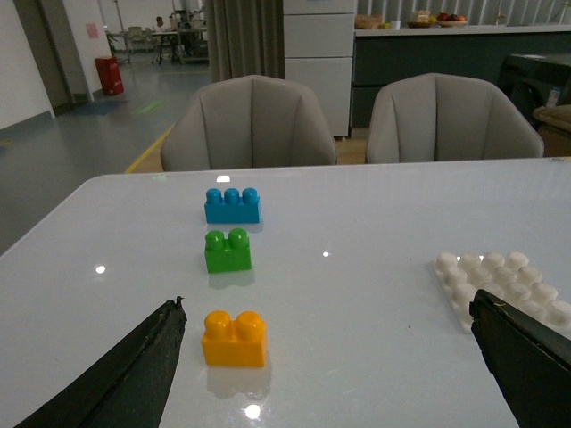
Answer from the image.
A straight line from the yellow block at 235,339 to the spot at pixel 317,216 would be 35 cm long.
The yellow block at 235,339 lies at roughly 37 cm from the camera.
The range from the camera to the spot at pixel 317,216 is 67 cm.
